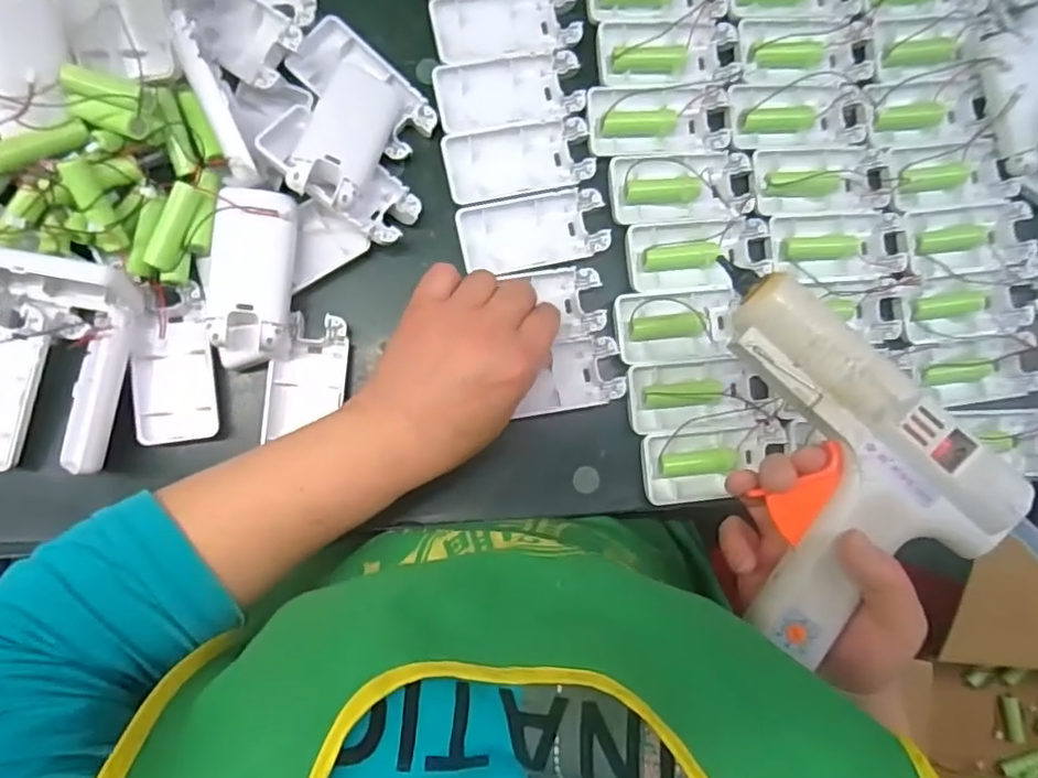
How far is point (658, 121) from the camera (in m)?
0.409
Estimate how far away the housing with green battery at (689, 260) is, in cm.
41.0
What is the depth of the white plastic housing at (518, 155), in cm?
40.4
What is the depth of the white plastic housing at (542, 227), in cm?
40.2
